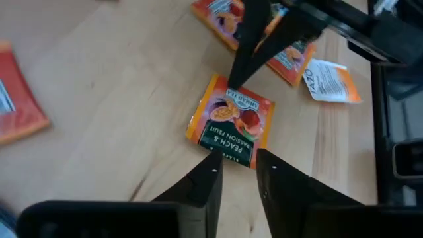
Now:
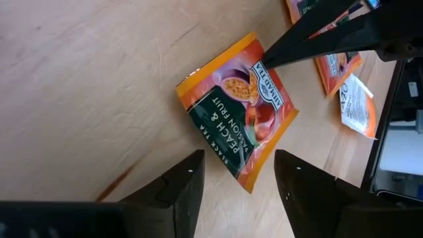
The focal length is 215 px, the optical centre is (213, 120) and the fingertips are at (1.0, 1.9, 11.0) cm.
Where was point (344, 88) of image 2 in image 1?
[307, 73]
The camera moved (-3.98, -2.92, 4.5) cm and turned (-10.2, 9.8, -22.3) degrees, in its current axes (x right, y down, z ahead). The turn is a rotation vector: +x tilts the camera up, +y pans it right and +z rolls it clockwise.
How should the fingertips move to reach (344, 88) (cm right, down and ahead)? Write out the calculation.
In image 1: (307, 73)
Lens distortion: small
With the camera's turn undone = (307, 73) rotated by (10.2, -9.8, 22.3) degrees = (287, 69)
Disparity in x = 287 − 344 = -57 px
Pixels from centre = 287 − 213 = 74 px
Depth = (focal length × move right − pixels from centre × move ahead) ÷ disparity = (215 × (-3.98) − 74 × 4.5) ÷ (-57) = (-855.7 − 333) ÷ (-57) = -1188.7 ÷ (-57) = 20.9 cm
Right of the camera ≈ 12.9 cm
Down from the camera ≈ -3.2 cm
From the fingertips = (right, down, depth) − fingertips = (12.9, -3.2, 20.9) − (1.0, 1.9, 11.0) = (11.9, -5.1, 9.9) cm
If I closed now, would that point be between the fingertips? no
